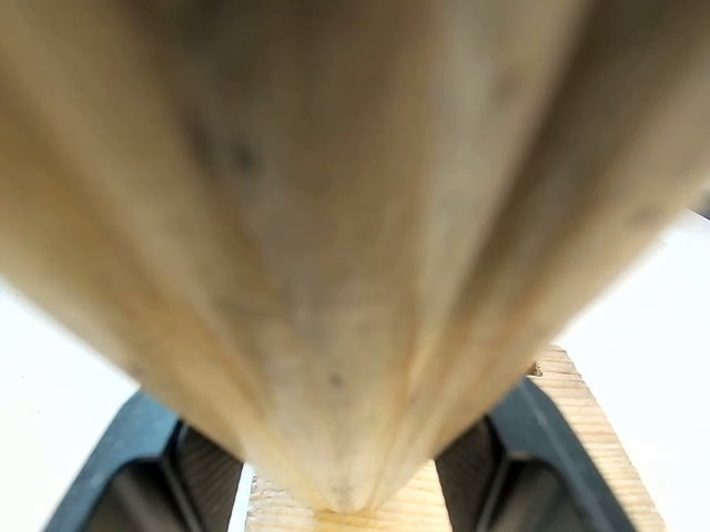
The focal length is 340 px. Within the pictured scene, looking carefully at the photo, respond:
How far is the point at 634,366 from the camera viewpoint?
29.5cm

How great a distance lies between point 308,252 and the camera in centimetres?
4.7

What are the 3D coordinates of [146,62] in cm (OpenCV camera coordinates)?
(-2.3, -2.6, 4.0)

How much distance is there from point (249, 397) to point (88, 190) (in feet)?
0.133

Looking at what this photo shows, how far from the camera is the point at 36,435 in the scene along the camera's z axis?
195 millimetres

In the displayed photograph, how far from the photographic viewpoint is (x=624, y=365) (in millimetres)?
295

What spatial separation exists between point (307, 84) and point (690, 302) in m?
0.512

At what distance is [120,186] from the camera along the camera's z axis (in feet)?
0.147

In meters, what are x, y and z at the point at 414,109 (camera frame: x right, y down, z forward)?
(0.008, -0.021, 0.041)

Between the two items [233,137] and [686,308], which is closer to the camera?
[233,137]

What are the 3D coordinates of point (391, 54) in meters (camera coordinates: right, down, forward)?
(0.005, -0.026, 0.039)

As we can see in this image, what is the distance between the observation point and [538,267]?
0.050 metres

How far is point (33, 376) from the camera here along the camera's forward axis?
0.220 metres

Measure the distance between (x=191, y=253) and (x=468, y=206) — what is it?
0.039 meters

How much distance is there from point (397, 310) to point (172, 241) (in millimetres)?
34

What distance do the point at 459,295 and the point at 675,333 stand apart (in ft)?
1.380

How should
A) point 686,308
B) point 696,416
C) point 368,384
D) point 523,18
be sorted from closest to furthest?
point 523,18 < point 368,384 < point 696,416 < point 686,308

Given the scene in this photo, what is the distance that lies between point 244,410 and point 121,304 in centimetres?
2.8

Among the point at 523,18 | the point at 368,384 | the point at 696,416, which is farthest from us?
the point at 696,416

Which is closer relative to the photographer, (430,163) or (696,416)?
(430,163)

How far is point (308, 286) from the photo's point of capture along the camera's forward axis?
1.95 inches

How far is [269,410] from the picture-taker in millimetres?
64
